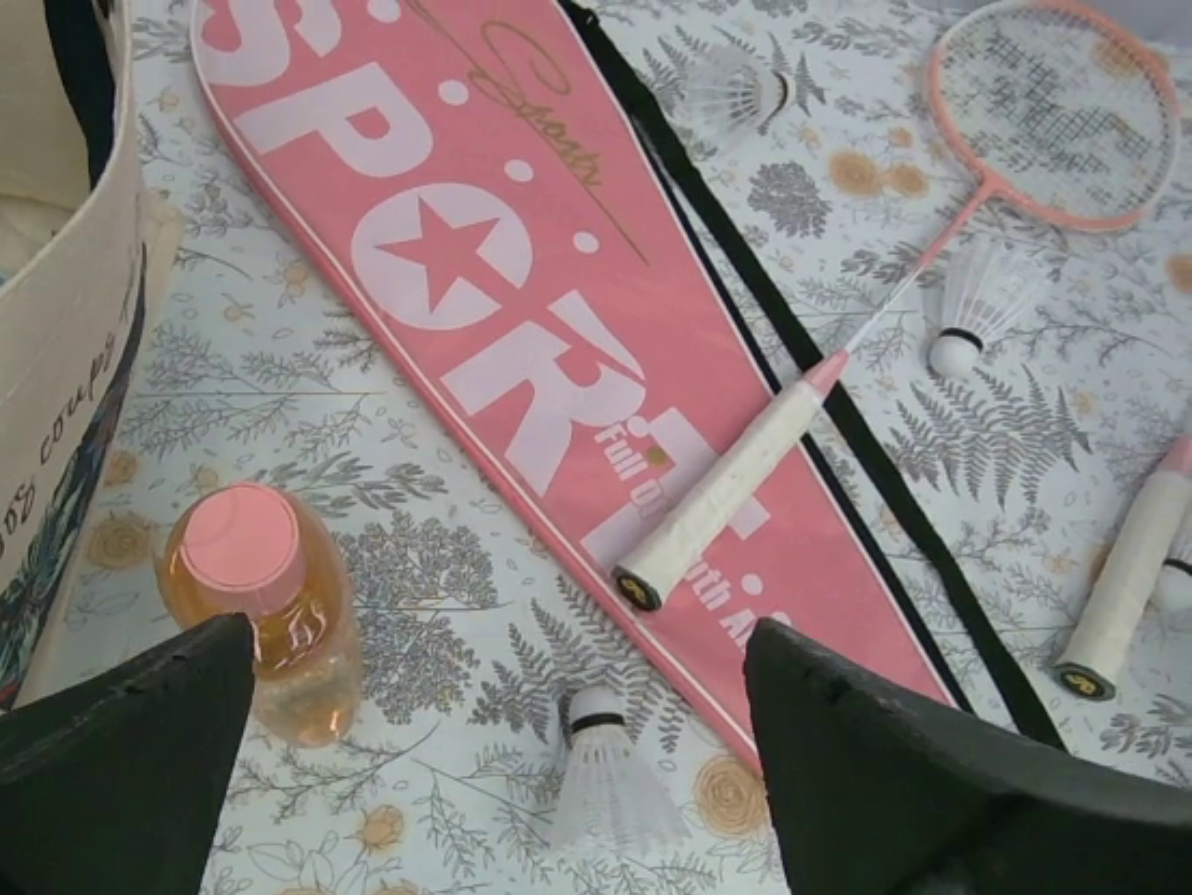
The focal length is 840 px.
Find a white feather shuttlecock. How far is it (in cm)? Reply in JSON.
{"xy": [615, 809], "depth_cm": 40.7}
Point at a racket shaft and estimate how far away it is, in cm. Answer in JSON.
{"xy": [1098, 645], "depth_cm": 45.9}
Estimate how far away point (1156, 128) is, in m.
0.645
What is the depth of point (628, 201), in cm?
51.2
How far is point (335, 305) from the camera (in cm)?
47.2
